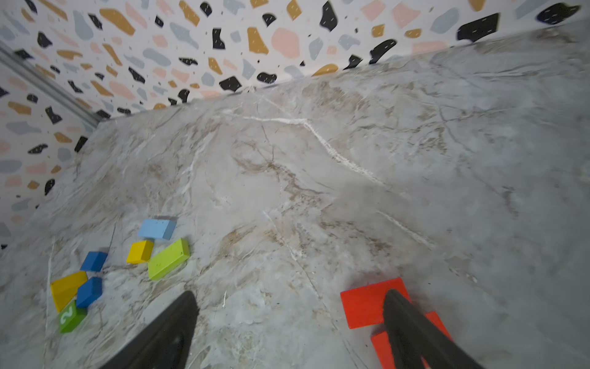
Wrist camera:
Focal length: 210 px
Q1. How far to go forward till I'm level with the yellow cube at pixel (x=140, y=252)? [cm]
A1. Still 19.0 cm.

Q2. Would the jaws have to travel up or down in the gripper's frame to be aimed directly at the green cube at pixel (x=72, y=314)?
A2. It's down in the gripper's frame.

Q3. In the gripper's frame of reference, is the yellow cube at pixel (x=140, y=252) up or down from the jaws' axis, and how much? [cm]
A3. It's 15.5 cm down in the gripper's frame.

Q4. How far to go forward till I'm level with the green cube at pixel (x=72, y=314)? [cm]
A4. Still 13.8 cm.

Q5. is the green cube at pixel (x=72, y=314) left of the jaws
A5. yes

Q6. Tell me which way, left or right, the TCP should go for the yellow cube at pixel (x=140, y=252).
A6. For the yellow cube at pixel (x=140, y=252), it's left.

